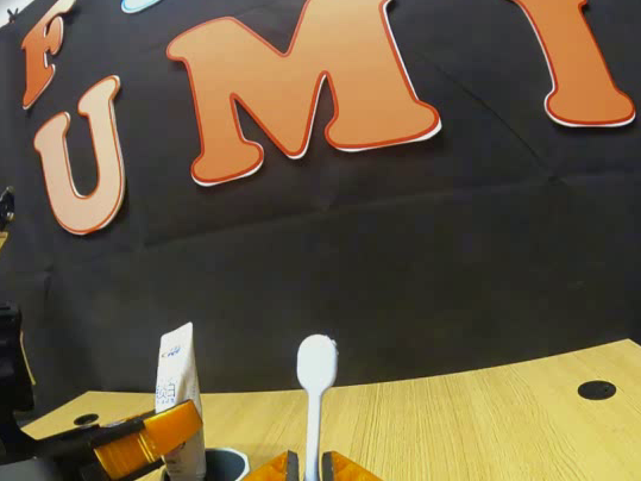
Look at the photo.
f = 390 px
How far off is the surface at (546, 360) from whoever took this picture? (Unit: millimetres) Close to 463 mm.
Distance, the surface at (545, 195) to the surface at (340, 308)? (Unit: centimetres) roughly 33.8 cm
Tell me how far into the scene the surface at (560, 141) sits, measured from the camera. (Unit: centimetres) 41.7 cm, roughly.
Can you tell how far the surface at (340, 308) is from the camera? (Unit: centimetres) Looks like 53.2 cm.
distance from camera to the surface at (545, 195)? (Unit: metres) I'd say 0.437 m.
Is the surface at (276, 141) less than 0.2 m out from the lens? no
